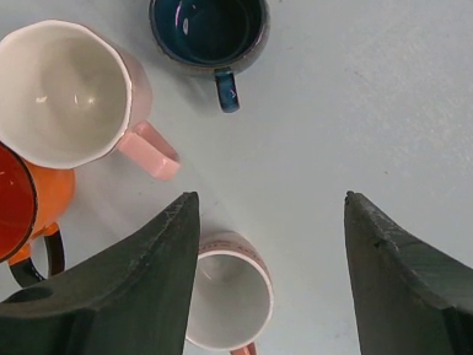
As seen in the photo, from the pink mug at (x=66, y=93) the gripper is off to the right.
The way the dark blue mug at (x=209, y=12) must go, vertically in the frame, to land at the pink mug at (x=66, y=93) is down.
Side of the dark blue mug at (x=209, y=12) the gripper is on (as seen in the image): right
